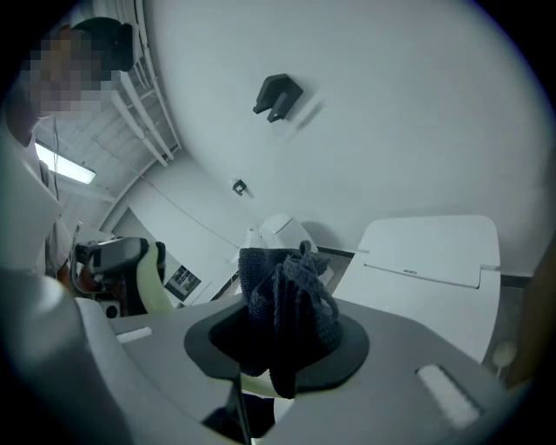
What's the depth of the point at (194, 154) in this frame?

1.90 metres

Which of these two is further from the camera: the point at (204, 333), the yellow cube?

not visible

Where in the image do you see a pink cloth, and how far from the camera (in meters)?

not in view

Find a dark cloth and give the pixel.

(287, 301)

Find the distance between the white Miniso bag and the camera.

can't see any white Miniso bag

